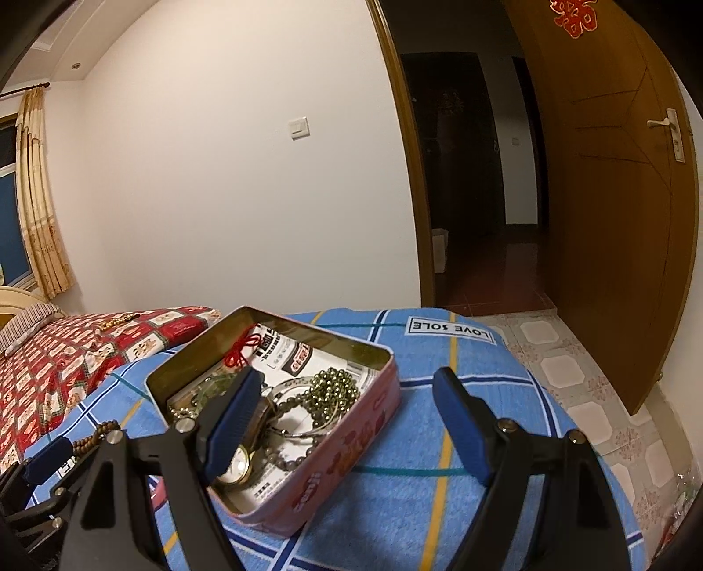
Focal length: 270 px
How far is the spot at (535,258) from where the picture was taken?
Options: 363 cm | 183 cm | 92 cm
183 cm
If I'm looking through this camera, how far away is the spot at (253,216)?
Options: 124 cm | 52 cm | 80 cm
124 cm
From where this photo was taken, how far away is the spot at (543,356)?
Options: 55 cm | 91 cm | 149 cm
91 cm
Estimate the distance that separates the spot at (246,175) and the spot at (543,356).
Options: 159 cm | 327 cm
159 cm
